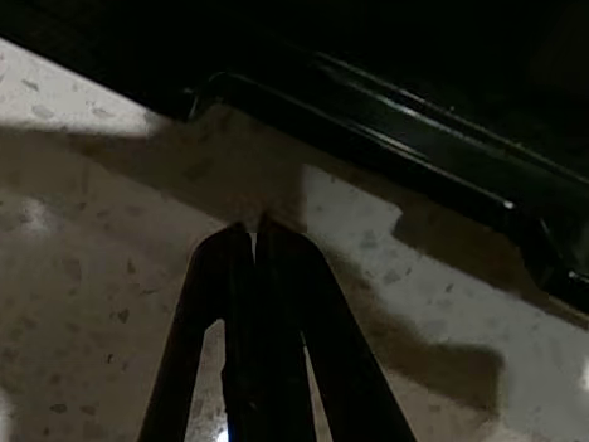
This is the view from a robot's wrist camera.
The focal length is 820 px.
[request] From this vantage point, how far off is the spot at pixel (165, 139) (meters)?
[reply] It's roughly 0.147 meters from the lens.
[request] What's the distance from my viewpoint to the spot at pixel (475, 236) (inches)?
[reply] Roughly 5.9 inches from the viewpoint.
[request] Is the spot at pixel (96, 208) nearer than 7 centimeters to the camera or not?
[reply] no
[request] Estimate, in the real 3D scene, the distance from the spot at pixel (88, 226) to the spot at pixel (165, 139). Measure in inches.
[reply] It's about 0.9 inches.
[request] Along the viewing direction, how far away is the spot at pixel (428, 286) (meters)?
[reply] The depth is 0.153 meters.
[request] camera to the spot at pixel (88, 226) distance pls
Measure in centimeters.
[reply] The camera is 15.3 centimeters from the spot at pixel (88, 226).
